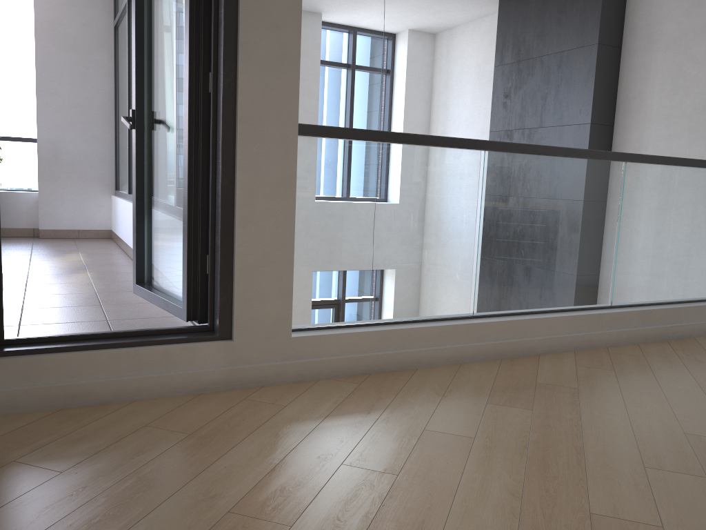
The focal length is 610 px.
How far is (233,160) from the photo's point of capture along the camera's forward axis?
95.5 inches

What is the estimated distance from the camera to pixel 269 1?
2370 mm

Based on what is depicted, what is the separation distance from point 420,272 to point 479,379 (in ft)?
1.88

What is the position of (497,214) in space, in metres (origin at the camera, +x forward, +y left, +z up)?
(3.13, -0.74, 0.26)

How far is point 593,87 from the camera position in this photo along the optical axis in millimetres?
5782

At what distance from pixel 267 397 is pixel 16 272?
299cm

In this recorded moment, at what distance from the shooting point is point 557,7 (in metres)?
6.17

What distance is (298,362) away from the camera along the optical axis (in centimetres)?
262

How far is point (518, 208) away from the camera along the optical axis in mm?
3186

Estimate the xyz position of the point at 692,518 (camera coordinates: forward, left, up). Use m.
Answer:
(1.66, -0.92, -0.69)

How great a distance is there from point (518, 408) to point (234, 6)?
1.92 metres

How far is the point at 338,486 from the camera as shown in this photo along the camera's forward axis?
1.75 meters

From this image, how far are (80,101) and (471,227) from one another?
213 inches

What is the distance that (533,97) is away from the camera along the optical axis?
6502 mm

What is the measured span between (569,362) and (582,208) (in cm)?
87

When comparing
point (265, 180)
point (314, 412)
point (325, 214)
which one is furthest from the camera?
point (325, 214)

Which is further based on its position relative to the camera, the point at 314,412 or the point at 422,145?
the point at 422,145

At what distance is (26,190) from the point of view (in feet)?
22.8

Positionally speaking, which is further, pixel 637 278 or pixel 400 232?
pixel 637 278

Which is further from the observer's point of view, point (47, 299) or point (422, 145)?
point (47, 299)

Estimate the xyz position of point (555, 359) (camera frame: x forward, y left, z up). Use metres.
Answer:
(3.17, -1.05, -0.49)

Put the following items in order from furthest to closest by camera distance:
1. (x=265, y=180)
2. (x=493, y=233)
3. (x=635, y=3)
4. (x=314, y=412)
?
(x=635, y=3)
(x=493, y=233)
(x=265, y=180)
(x=314, y=412)

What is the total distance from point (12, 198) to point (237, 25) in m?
5.49
